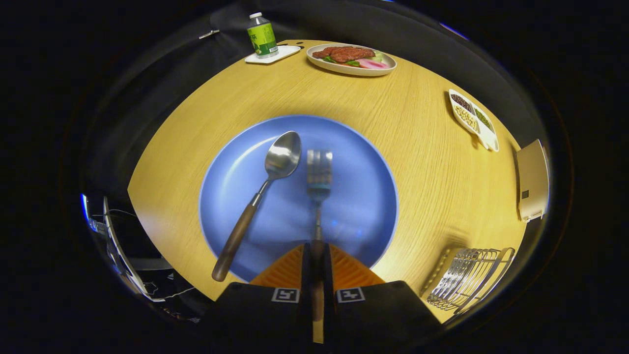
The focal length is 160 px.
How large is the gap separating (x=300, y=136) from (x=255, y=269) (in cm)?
17.2

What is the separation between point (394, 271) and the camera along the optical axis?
0.449ft

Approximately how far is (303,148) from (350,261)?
13.8 centimetres

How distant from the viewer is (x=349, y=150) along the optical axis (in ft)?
0.558

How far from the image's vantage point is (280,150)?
168 millimetres

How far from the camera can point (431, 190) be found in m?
0.162

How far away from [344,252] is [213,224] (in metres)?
0.137

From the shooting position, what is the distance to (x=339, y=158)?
170 millimetres

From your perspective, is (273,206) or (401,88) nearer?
(273,206)

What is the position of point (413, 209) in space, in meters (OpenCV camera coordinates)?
(0.107, 0.034, 0.156)

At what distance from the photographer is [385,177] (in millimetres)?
148

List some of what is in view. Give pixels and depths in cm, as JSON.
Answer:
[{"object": "wooden table", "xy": [422, 147], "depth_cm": 18.0}, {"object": "fork", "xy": [319, 179], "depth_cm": 15.9}, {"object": "blue plate", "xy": [363, 206], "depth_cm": 15.3}]

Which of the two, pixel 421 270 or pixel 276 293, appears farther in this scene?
pixel 421 270

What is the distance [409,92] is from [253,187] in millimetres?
323

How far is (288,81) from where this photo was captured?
23.0 cm

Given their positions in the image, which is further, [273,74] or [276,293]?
[273,74]

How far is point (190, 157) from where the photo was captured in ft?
0.616

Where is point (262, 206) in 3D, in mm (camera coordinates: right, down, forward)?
(-58, 27, 159)
